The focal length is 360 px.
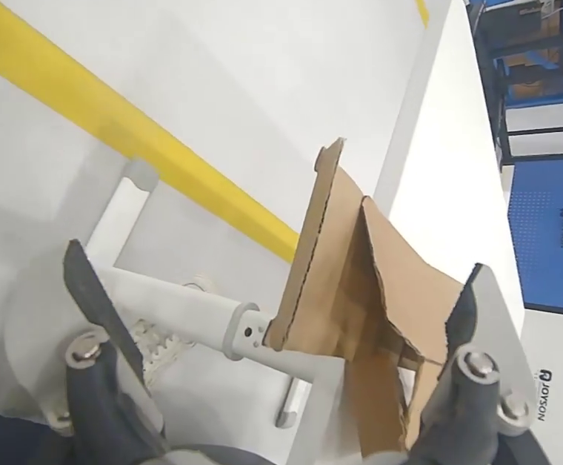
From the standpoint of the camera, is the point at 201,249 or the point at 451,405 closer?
the point at 451,405

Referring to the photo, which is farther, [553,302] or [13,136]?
[553,302]

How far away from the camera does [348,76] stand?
52.04 inches

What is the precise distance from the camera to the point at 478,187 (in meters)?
0.357

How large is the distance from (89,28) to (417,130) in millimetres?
674

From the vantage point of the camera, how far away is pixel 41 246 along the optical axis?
1.919 feet

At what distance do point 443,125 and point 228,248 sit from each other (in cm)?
70.4

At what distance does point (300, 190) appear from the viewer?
3.708 feet

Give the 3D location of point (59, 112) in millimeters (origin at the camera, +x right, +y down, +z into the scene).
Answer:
(-379, -205, 611)

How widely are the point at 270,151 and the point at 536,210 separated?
3.380 meters

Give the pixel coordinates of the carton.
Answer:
(356, 269)

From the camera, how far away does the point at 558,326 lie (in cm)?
277.7

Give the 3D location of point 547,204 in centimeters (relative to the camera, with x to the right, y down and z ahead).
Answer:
(253.8, -27.4, 326.1)

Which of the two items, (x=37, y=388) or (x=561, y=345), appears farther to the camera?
(x=561, y=345)

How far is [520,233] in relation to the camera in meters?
3.301

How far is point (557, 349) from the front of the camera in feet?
8.877

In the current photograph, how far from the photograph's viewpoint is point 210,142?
860mm

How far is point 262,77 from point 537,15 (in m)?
1.933
